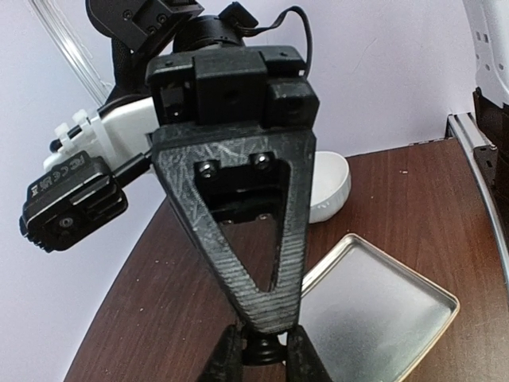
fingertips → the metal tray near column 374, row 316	21.0 cm
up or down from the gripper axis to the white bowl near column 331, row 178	down
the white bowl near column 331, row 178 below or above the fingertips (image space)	above
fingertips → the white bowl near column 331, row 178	32.4 cm
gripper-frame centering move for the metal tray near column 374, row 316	11.8 cm right and 13.1 cm down
